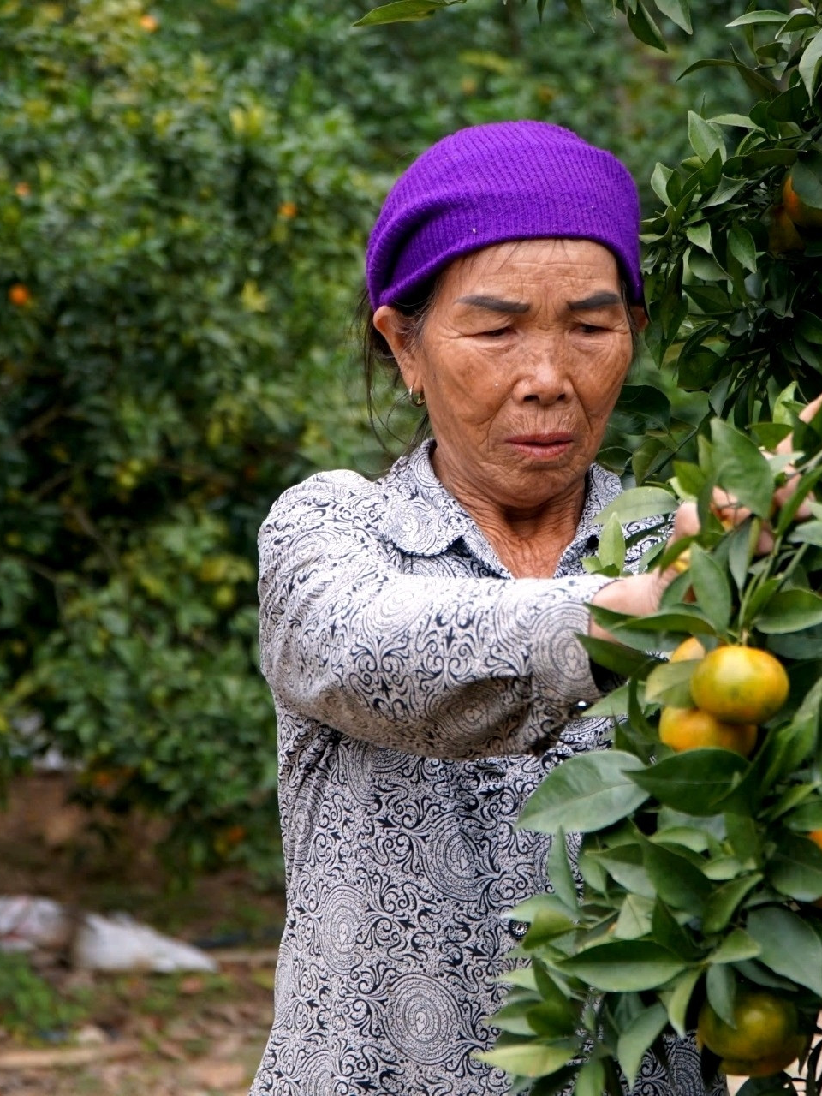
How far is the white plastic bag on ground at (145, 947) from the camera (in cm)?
486.7
